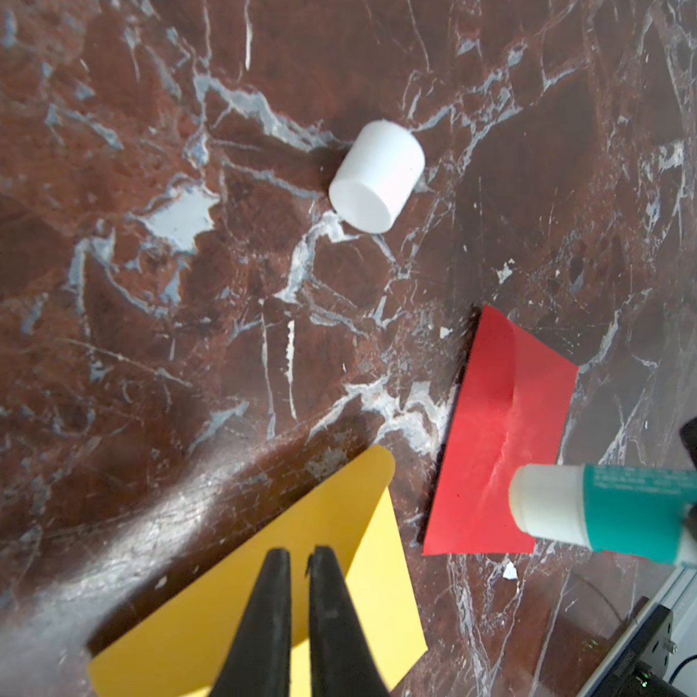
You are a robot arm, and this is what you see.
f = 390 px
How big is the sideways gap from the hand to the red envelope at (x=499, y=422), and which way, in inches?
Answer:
right by 3.9
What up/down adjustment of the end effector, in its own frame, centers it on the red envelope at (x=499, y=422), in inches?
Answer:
down by 1.2
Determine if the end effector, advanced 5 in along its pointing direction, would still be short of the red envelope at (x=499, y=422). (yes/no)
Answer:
no
